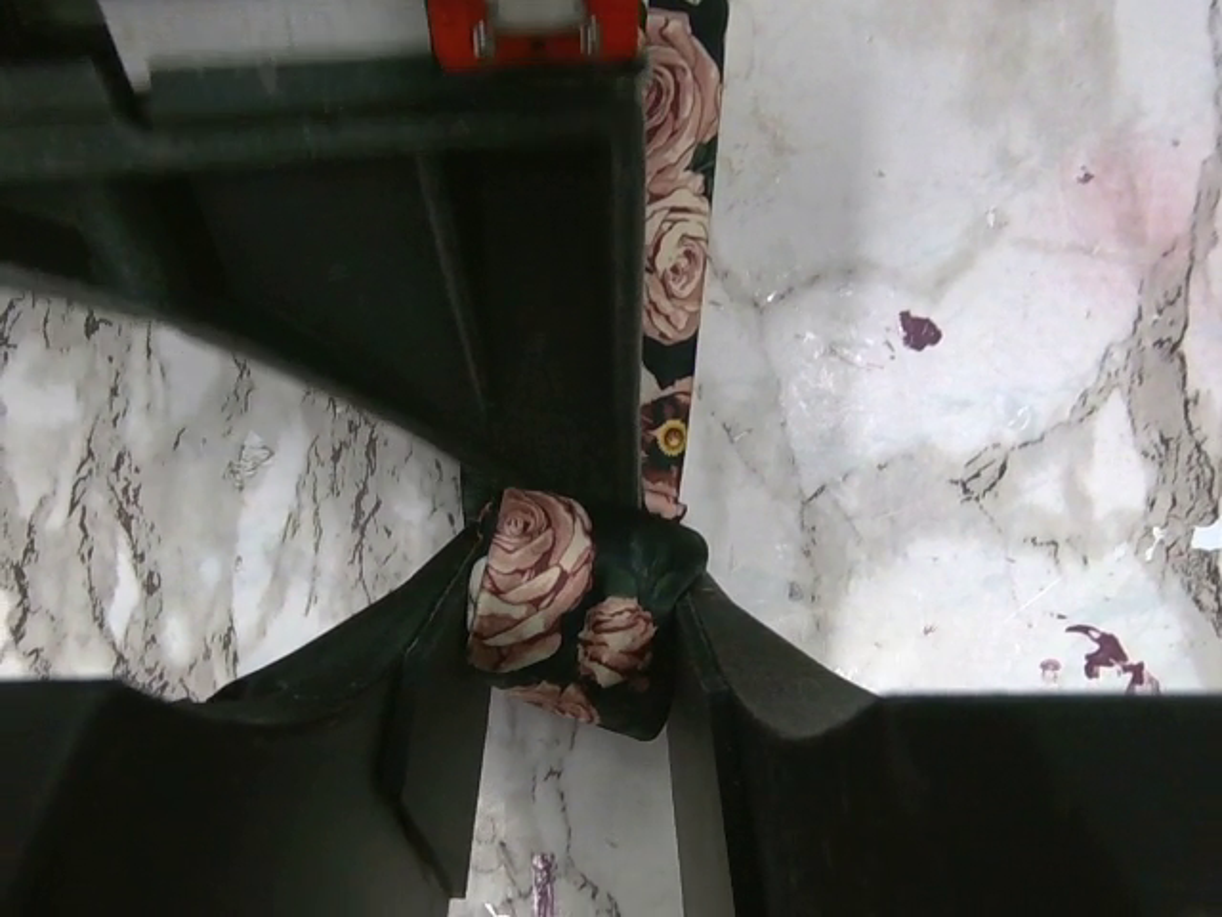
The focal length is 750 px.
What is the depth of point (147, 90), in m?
0.071
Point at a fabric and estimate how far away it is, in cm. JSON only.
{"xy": [575, 593], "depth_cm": 11.6}
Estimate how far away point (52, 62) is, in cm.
6.8
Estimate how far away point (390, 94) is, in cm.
7.3
